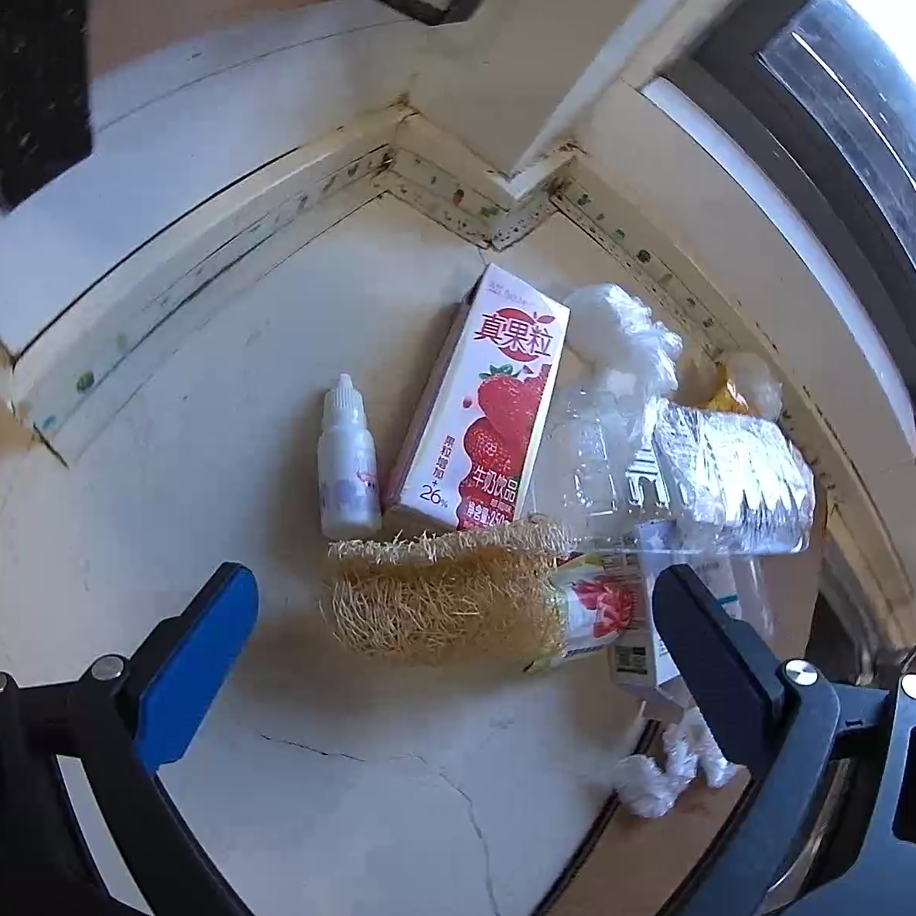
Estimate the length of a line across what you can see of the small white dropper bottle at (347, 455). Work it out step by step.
True size: about 2.4 cm
Edges: (317, 458), (376, 454)
Apparent size = sqrt((376 - 317)^2 + (458 - 454)^2) = 59 px
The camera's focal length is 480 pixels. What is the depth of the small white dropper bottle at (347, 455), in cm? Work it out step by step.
Depth = focal length * true size / apparent size = 480 * 2.4 / 59 = 19.5 cm
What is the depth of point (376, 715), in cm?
17.7
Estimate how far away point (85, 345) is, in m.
0.151
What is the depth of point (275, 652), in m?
0.171
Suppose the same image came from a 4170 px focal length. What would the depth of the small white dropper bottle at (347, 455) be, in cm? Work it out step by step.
Depth = focal length * true size / apparent size = 4170 * 2.4 / 59 = 169.6 cm
